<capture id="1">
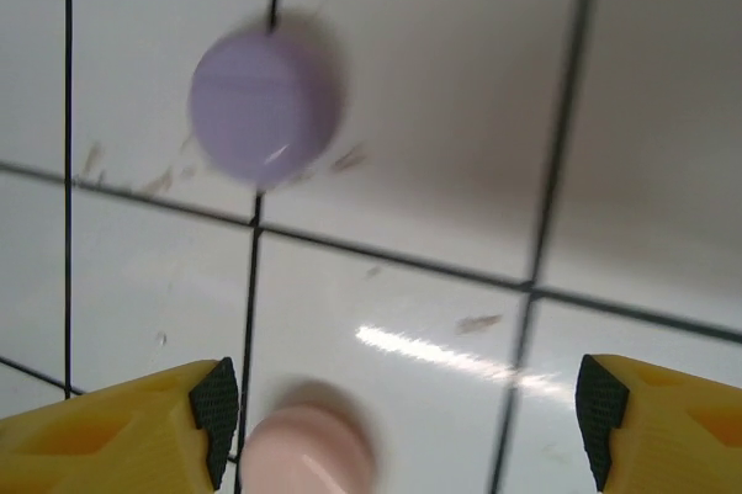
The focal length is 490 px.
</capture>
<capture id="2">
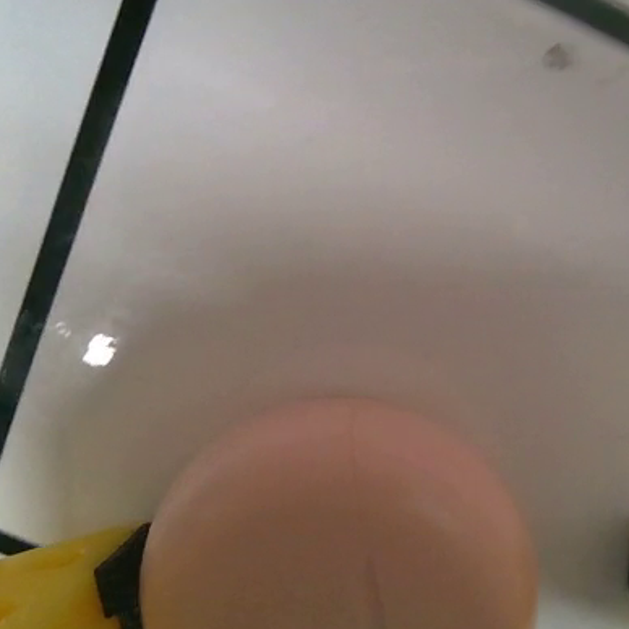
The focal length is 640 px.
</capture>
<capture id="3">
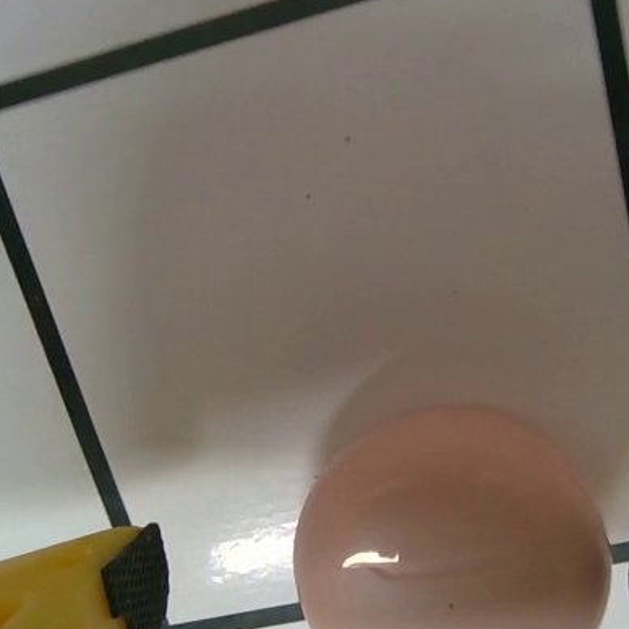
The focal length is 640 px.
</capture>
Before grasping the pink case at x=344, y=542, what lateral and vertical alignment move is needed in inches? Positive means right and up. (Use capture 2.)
[-0.2, +0.7]
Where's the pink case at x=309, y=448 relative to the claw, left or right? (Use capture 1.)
left
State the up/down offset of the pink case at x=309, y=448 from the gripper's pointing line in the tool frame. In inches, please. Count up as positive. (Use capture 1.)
-3.1
